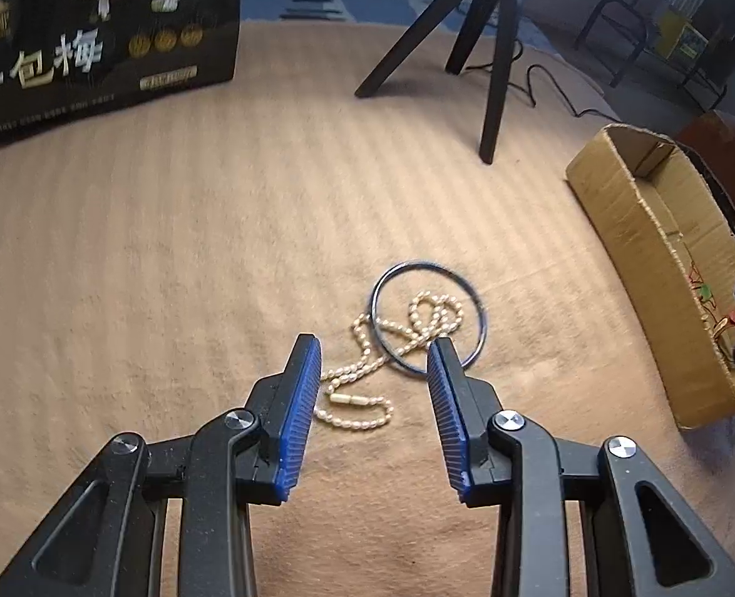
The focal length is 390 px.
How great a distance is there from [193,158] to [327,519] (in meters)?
0.225

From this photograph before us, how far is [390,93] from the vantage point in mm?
301

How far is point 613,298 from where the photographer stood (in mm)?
256

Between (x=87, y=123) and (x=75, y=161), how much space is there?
41mm

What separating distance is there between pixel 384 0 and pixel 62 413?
59.1 cm

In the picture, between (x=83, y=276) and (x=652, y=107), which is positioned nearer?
(x=83, y=276)

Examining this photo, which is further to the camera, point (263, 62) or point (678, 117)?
point (678, 117)

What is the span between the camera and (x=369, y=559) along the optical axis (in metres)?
0.151

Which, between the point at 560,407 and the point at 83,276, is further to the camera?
the point at 560,407

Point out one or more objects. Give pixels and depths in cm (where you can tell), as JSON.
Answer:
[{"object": "tan striped blanket", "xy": [119, 292], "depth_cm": 17.5}, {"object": "thin dark ring bangle", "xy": [425, 316]}, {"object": "cream pearl-bead chain", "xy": [364, 365]}]

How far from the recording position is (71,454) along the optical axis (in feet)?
0.441

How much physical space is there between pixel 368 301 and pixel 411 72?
0.824 ft

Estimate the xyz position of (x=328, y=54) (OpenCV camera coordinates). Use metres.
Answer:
(-0.038, -0.225, 0.306)

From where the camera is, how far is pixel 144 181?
20.6 centimetres

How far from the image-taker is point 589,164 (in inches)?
10.56

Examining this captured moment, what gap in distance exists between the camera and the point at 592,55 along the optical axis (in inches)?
55.53

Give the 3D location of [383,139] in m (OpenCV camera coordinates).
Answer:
(0.012, -0.118, 0.271)

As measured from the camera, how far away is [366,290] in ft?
0.697
